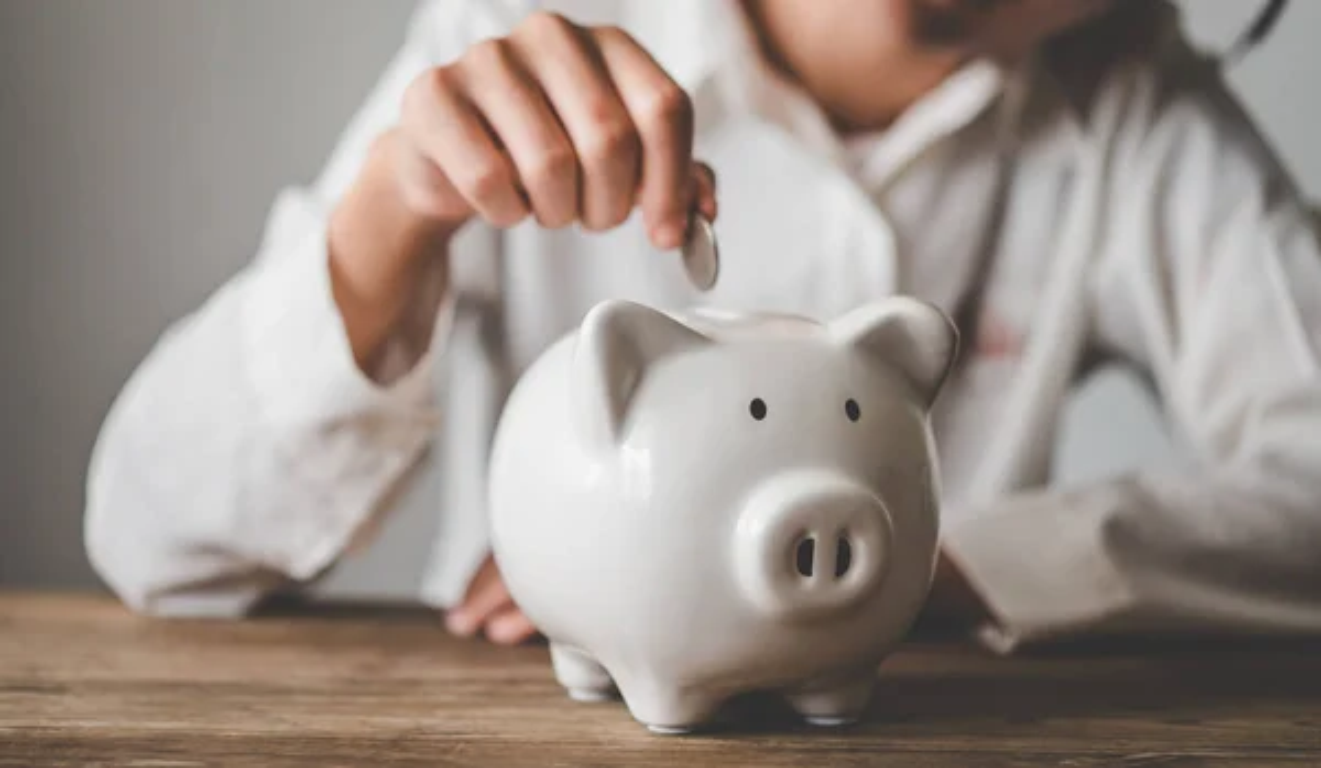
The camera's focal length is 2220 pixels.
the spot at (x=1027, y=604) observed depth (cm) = 82.7
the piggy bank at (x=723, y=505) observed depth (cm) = 60.1
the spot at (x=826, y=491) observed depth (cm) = 59.4
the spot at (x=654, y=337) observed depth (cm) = 61.1
